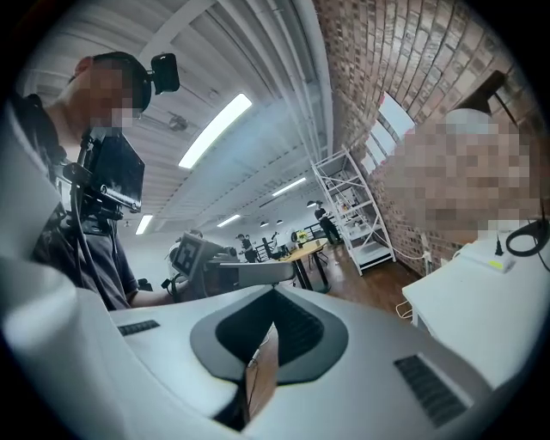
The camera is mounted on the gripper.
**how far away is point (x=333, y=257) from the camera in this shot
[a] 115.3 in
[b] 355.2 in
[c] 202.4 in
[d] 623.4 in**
[a]

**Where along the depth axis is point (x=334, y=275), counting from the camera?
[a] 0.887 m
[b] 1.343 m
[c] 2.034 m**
[c]

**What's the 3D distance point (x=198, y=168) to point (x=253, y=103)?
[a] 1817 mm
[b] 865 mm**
[a]

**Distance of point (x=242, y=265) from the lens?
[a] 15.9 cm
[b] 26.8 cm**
[a]

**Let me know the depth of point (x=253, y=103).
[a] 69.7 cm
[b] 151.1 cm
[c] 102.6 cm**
[c]

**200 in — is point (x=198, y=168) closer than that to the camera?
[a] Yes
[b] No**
[a]

